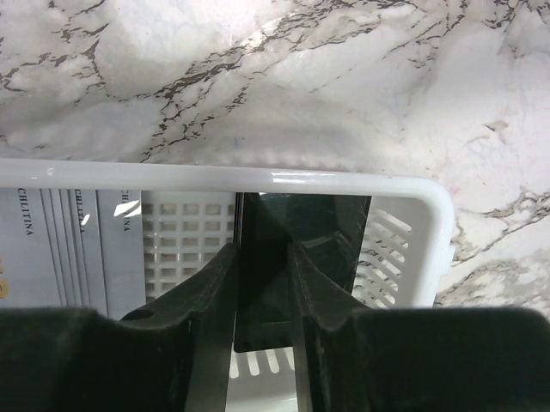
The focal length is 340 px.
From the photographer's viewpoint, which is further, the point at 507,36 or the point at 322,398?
the point at 507,36

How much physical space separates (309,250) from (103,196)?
0.287 feet

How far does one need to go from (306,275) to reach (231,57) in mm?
90

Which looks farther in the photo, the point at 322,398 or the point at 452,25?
the point at 452,25

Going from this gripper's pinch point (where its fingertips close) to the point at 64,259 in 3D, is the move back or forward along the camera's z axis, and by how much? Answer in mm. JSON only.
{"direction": "back", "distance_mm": 19}

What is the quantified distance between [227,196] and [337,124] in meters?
0.059

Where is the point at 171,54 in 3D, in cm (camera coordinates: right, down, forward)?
(-4.0, -5.8, 12.8)

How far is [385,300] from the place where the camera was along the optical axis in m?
0.182

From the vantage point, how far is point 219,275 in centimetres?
10.3

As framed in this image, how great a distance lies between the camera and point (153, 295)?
15.2cm

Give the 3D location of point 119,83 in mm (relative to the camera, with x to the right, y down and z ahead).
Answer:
(-60, -47, 126)

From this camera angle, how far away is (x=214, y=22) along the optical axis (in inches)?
5.02

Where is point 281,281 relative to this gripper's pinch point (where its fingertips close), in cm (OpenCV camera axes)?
(0.8, 1.4, 0.5)

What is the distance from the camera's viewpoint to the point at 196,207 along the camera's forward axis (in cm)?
14.4

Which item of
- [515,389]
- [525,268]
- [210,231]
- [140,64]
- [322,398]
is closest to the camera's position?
[515,389]

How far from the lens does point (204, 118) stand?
0.138 m

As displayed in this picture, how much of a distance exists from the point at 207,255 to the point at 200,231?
0.012m

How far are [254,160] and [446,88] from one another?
0.098 meters

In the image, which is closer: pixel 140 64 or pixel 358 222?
pixel 140 64

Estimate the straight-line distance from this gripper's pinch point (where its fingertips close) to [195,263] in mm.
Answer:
32

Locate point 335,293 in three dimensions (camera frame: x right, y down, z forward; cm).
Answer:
(1.5, 2.2, 8.9)

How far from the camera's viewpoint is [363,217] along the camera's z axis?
0.509 ft

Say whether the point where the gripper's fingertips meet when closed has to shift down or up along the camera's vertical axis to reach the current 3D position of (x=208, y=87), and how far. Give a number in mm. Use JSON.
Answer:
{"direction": "up", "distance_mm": 68}

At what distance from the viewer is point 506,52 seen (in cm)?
16.1

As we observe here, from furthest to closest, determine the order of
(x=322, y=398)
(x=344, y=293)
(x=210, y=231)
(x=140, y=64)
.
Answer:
(x=210, y=231)
(x=140, y=64)
(x=344, y=293)
(x=322, y=398)

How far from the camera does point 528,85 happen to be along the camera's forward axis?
0.169 metres

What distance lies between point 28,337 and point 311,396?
0.176ft
